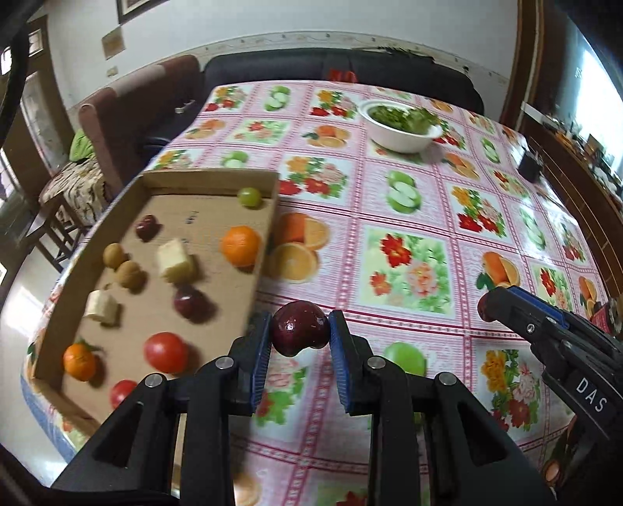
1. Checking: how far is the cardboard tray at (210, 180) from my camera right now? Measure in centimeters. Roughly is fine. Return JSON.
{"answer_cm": 27}
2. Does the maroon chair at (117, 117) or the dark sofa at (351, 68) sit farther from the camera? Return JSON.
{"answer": "dark sofa"}
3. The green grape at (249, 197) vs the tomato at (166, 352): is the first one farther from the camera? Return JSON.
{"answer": true}
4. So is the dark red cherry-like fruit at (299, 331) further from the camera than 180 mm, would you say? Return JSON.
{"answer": false}
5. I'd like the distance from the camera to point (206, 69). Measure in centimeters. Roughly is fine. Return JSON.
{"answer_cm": 116}
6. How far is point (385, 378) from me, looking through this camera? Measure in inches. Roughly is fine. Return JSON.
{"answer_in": 3}
